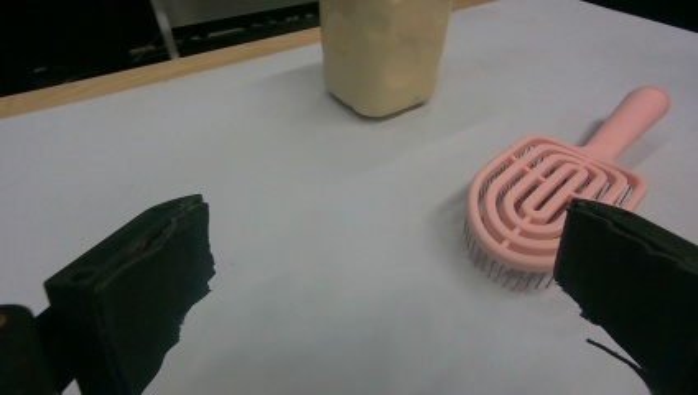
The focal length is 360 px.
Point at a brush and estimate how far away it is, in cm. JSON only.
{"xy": [553, 198], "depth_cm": 19.6}
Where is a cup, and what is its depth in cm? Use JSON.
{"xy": [387, 55], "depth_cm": 25.6}
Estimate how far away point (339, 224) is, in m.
0.219
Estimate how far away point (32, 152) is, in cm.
26.5
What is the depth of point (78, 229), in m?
0.212
